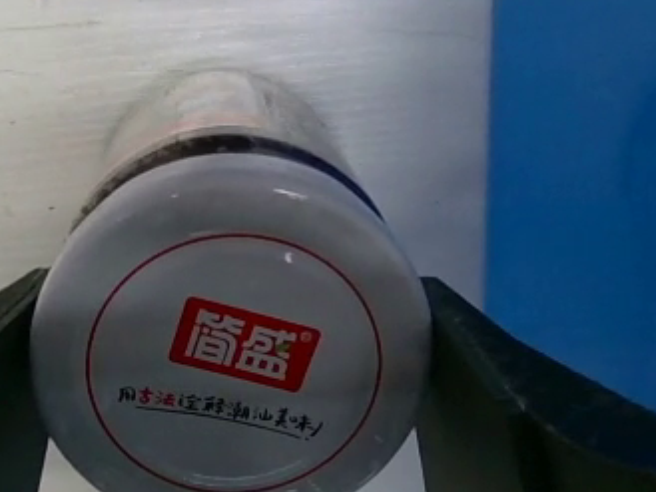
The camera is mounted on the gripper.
| camera-to-spot at (517, 162) distance | 0.19 m |
| the spot at (423, 204) z distance from camera | 0.22 m |
| d(the spot at (433, 160), the spot at (314, 246)) | 0.11 m |
| the spot at (433, 160) depth estimate | 0.21 m |
| the spot at (429, 259) range from camera | 0.22 m |
